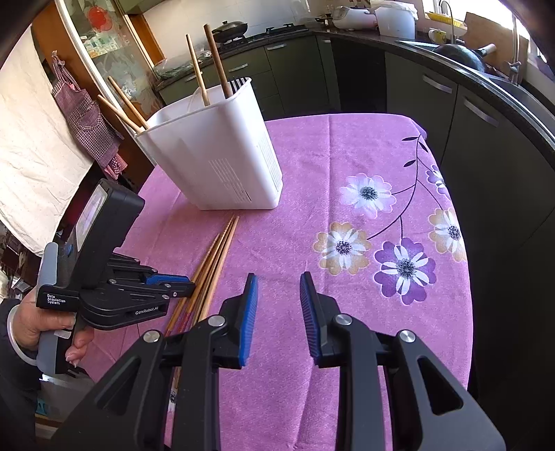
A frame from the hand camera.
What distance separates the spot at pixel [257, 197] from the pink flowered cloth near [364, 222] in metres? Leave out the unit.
0.132
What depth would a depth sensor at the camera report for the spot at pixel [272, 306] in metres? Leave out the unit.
0.211
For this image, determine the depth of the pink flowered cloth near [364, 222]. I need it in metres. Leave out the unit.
0.232
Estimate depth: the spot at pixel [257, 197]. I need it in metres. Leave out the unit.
0.261
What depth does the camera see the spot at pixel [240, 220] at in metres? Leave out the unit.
0.286
